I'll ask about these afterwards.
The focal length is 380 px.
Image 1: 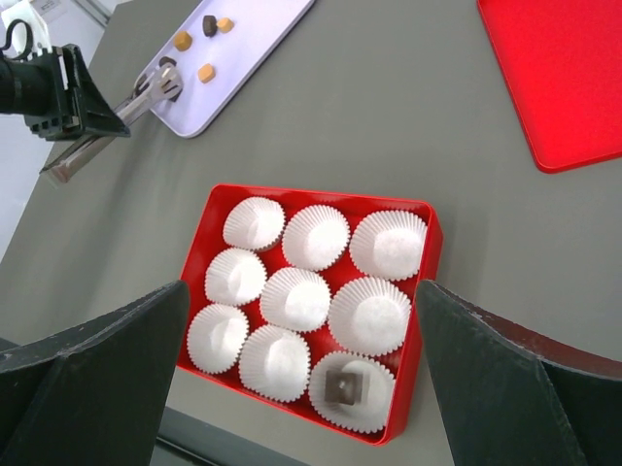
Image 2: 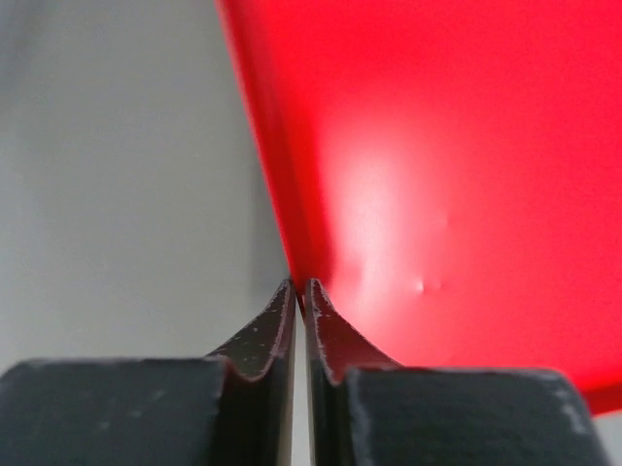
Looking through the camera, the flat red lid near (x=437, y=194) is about 0.145 m away.
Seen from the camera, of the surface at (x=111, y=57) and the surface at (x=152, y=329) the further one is the surface at (x=152, y=329).
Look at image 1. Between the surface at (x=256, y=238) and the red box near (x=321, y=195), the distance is 0.098 m.
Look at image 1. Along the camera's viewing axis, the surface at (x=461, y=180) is 0.379 m out.
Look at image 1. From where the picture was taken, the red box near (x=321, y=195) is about 0.382 m away.
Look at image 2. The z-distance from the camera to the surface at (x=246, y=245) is 0.145 m.
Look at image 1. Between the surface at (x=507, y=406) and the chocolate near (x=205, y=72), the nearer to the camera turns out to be the surface at (x=507, y=406).
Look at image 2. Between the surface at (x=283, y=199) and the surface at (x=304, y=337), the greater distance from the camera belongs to the surface at (x=283, y=199).
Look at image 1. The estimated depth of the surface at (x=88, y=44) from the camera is 0.834 m.
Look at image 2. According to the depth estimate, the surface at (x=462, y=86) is 0.132 m from the camera.
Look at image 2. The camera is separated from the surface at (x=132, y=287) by 0.148 m.
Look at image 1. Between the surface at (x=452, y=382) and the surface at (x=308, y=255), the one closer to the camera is the surface at (x=452, y=382).
